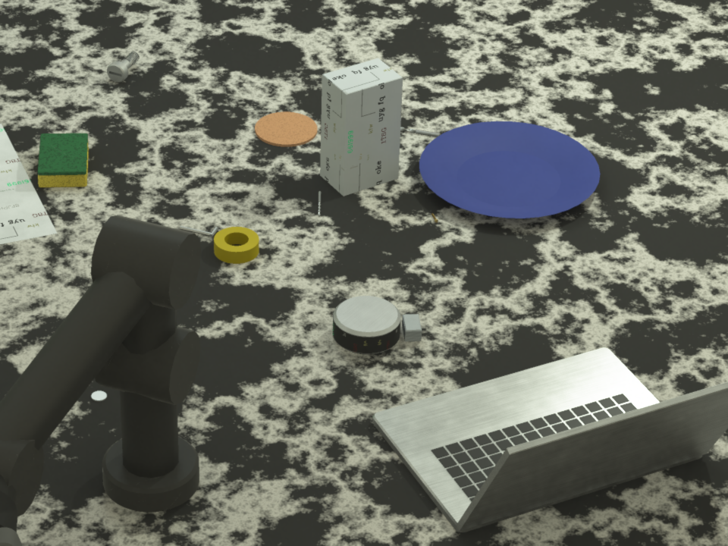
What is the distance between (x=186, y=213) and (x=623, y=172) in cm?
61.9

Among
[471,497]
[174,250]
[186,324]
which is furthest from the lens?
[186,324]

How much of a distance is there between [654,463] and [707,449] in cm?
7.8

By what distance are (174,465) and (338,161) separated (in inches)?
26.12

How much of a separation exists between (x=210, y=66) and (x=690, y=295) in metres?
0.86

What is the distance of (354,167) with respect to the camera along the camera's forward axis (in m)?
3.08

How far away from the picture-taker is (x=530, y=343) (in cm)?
283.5

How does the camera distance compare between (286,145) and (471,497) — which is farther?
(286,145)

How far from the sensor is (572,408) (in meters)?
2.71

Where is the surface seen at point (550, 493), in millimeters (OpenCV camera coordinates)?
(211, 249, 2544)

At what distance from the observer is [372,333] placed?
9.143 ft

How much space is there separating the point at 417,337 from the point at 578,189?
409mm

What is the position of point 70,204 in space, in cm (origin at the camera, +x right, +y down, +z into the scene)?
(-39.9, -9.3, 306.4)

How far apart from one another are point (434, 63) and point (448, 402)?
840mm

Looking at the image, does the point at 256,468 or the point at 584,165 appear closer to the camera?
the point at 256,468

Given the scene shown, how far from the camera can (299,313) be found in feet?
9.43

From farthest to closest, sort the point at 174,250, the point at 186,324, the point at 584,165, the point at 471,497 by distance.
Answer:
the point at 584,165
the point at 186,324
the point at 471,497
the point at 174,250

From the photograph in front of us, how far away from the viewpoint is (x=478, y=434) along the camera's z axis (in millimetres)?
2665

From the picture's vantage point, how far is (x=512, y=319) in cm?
287.6

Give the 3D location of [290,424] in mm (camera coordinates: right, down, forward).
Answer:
(-87, 180, 2690)

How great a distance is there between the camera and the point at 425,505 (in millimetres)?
2576

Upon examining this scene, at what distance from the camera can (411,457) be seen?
8.618 ft

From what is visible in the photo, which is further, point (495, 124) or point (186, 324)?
point (495, 124)
